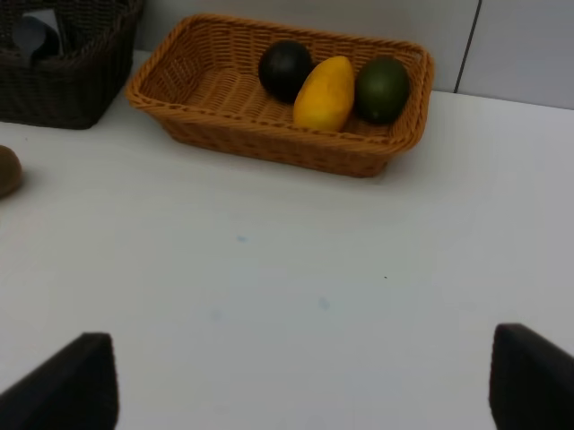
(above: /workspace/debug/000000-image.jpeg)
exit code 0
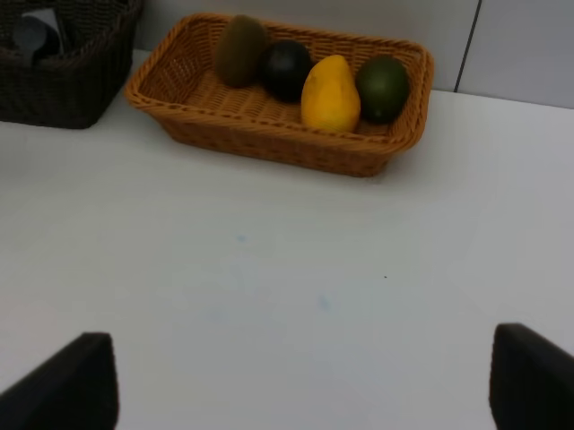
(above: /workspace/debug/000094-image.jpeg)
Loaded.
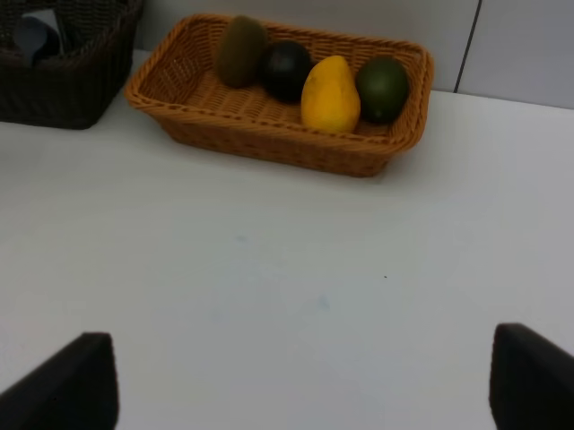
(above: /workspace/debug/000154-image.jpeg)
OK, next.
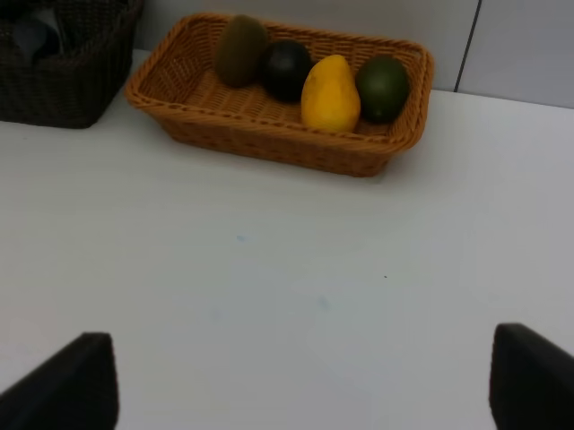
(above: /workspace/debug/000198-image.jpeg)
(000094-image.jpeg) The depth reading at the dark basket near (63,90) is 56cm.
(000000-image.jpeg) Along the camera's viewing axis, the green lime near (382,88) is 57cm out.
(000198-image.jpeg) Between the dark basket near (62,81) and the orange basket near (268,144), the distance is 22cm.
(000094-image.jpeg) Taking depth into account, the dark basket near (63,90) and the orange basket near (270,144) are 22cm apart.
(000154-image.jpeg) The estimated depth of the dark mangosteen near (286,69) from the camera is 60cm.
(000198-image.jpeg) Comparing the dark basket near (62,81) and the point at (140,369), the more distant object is the dark basket near (62,81).
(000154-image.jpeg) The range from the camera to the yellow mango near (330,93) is 56cm.
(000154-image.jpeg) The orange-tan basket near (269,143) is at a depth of 55cm.
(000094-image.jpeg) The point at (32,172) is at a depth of 57cm.
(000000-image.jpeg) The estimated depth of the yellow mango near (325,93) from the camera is 55cm.
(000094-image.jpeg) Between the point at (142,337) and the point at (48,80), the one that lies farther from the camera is the point at (48,80).
